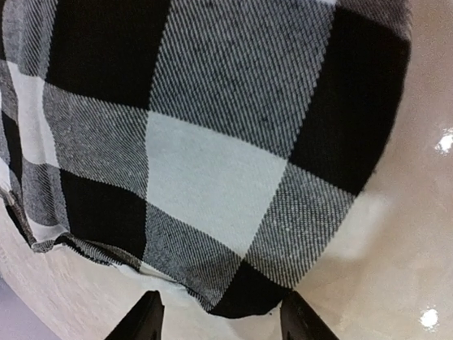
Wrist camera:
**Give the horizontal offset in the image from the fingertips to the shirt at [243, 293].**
Right: 8 mm.

